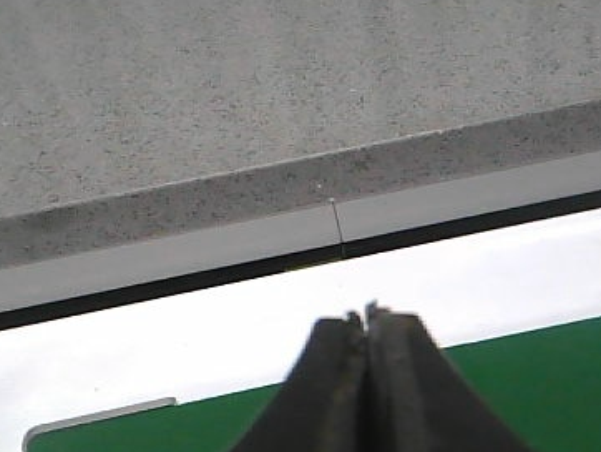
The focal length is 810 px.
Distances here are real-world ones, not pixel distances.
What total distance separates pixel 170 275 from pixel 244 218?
0.079m

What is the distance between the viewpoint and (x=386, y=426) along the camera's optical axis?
9.7cm

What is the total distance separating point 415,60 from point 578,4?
15.1 cm

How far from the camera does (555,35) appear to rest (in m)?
0.612

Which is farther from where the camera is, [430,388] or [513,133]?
[513,133]

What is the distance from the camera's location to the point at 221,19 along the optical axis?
0.760m

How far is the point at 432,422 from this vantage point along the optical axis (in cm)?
8.4

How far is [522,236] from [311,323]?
0.549 ft

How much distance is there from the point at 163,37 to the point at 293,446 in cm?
70.6

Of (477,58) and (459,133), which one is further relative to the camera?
(477,58)

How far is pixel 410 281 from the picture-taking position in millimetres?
571

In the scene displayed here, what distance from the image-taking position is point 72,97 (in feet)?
2.249

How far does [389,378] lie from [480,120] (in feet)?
1.522

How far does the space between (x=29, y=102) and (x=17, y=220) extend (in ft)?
0.556

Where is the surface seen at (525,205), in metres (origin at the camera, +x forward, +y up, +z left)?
(0.595, 0.015, -0.167)

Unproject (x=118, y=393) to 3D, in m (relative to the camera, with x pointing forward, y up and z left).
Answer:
(0.545, -0.107, 0.116)

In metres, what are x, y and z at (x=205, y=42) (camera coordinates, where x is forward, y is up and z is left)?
(0.725, 0.163, 0.085)

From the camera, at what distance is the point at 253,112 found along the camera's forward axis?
607mm

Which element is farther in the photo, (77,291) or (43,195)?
(77,291)

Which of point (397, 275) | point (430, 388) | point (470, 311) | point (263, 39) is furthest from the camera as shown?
point (263, 39)

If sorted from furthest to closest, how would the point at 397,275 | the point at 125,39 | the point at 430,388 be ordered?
the point at 125,39 > the point at 397,275 > the point at 430,388

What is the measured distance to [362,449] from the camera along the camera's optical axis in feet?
0.328

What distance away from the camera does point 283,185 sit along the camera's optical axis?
55.7cm
